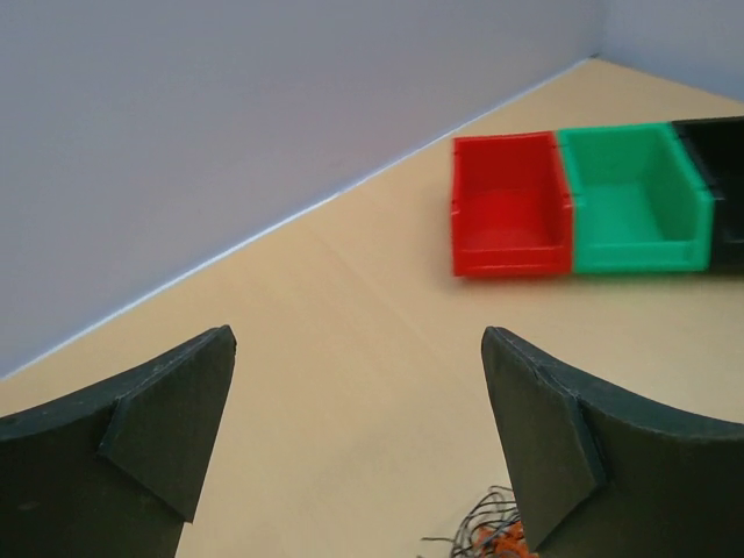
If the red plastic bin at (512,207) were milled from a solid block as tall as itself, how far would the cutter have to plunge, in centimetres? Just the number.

7.6

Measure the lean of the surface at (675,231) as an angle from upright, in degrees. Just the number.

2

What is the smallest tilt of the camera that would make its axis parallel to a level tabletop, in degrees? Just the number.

47

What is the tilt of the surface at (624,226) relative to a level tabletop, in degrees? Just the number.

1

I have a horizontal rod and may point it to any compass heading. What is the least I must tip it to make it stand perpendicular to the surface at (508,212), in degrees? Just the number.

89

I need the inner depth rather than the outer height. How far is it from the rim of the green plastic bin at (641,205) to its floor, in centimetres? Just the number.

7.5

